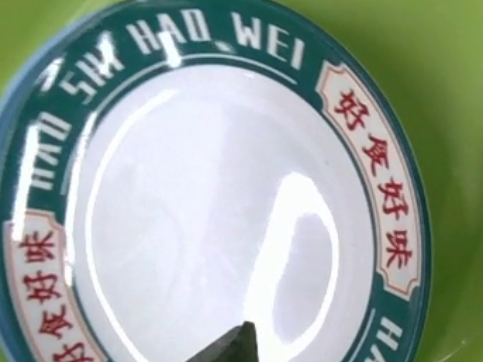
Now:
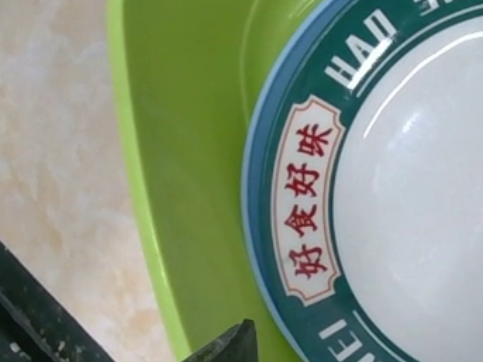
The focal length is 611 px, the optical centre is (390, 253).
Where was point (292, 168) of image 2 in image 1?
[28, 279]
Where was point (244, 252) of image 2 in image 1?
out of view
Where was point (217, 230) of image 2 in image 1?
out of view
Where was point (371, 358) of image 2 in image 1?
out of view
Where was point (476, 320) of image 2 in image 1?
hidden
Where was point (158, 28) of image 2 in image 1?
out of view
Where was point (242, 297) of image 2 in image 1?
out of view
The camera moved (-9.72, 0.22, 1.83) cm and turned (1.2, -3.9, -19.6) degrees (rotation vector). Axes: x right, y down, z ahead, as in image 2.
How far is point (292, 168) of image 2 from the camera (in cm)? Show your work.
Same point in image 1: (28, 279)
Lens distortion: small
Without the rotation = (28, 279) rotated by (-1.2, 3.9, 19.6) degrees = (91, 179)
Parallax in x = 91 − 292 = -201 px
Pixels from centre = 91 − 390 = -299 px
Depth = (focal length × move right − pixels from centre × move ahead) ÷ parallax = (611 × (-9.72) − (-299) × 1.83) ÷ (-201) = (-5938.92 − (-547.17)) ÷ (-201) = -5391.75 ÷ (-201) = 26.8 cm
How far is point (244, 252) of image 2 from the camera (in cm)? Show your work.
Same point in image 1: out of view, so can't triangulate
Estimated depth ≈ 26.3 cm
